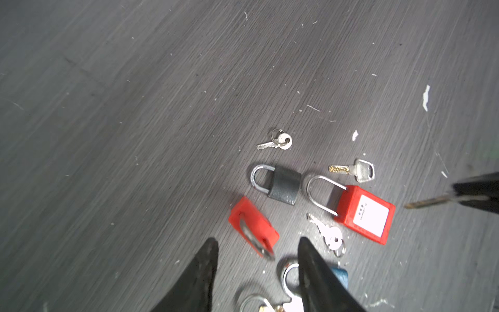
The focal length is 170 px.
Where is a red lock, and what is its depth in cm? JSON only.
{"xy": [364, 212], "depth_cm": 17.0}
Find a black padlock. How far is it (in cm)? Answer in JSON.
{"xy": [286, 179], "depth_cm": 17.7}
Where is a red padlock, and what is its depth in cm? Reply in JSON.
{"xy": [257, 230], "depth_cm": 13.4}
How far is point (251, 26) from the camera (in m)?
0.217
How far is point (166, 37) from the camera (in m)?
0.205
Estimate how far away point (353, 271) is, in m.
0.179
